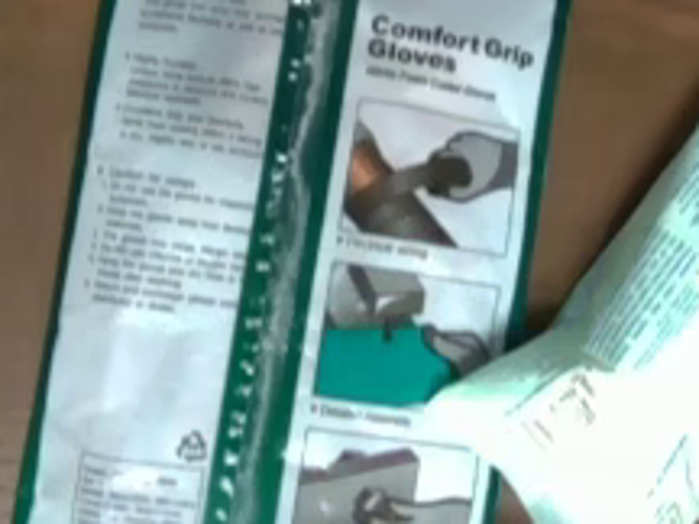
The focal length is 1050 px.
> In this picture, how far from the camera is the spot at (351, 131)?
A) 6.7 centimetres B) 14.1 centimetres C) 3.2 centimetres D) 29.7 centimetres
D
> What's the distance to the spot at (92, 85) from the camera position?
A) 13.4 centimetres B) 29.5 centimetres
B
> What depth does the camera see the spot at (250, 221) at?
A) 48.6 centimetres B) 80.5 centimetres C) 29.4 centimetres
C
